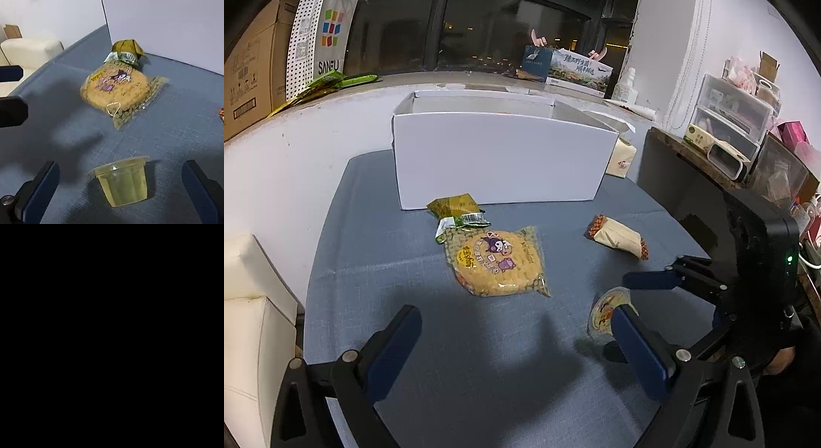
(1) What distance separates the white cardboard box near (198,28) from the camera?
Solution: about 19.0 centimetres
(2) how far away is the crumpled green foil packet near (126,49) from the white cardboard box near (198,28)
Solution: about 10.1 centimetres
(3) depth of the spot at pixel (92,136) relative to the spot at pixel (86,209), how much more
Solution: about 5.2 centimetres
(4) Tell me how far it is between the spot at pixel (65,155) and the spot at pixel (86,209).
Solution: about 6.2 centimetres
